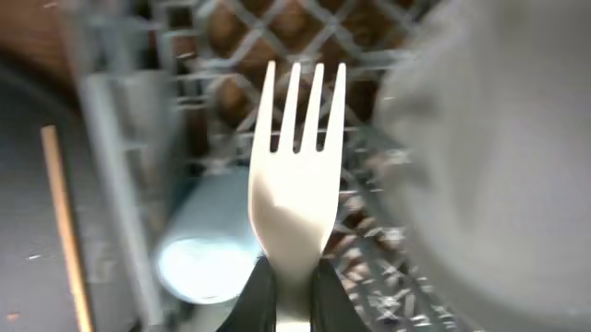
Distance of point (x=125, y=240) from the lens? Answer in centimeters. The camera is 17.7 centimeters from point (x=125, y=240).
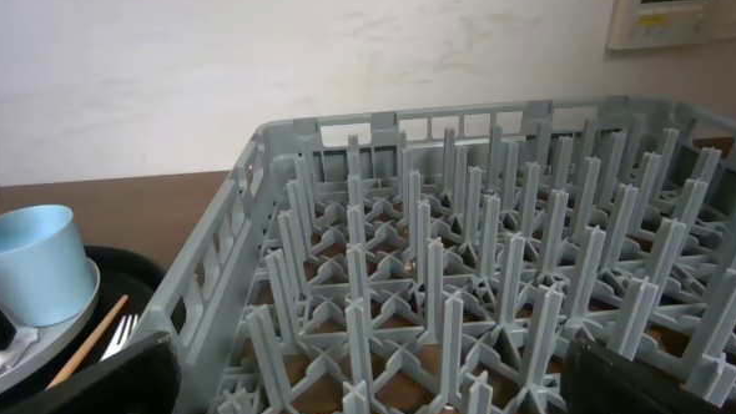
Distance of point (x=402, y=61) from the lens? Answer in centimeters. The camera is 56.2 centimeters from point (x=402, y=61).
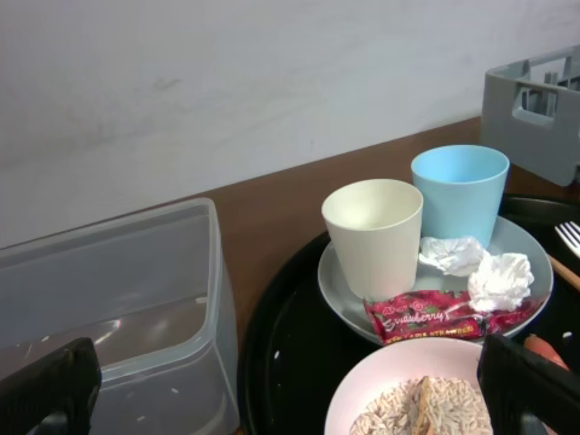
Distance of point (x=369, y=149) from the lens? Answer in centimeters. The camera is 63.9 centimeters from point (x=369, y=149).
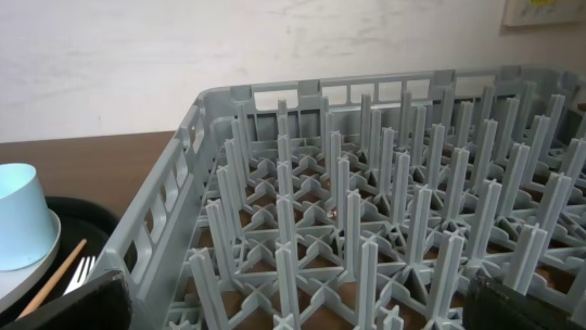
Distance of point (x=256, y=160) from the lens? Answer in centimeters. The camera is 49.0 centimeters from point (x=256, y=160).
